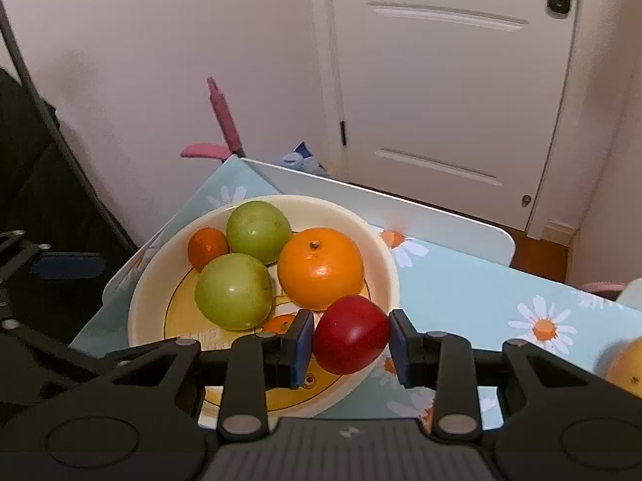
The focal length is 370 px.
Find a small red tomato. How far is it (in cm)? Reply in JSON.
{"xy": [352, 331], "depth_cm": 12.7}
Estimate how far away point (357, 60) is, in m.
1.174
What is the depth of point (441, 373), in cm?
7.8
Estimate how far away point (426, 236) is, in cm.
30.7
